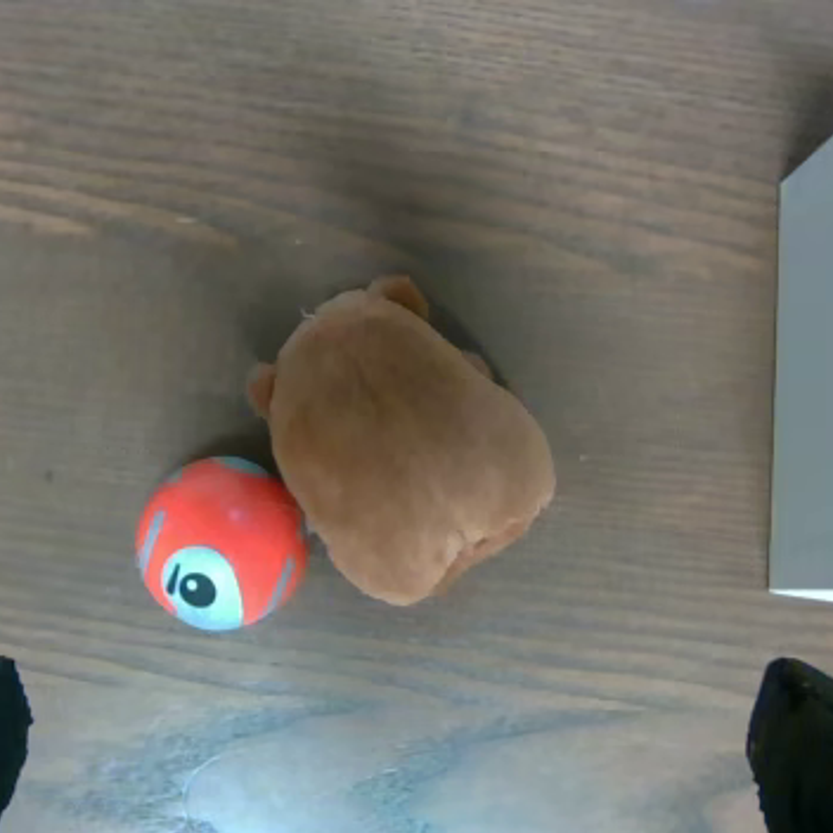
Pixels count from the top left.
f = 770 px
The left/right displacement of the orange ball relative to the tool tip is 5cm left.
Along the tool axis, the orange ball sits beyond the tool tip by 13cm.
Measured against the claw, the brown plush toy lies right.
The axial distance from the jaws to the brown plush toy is 13cm.
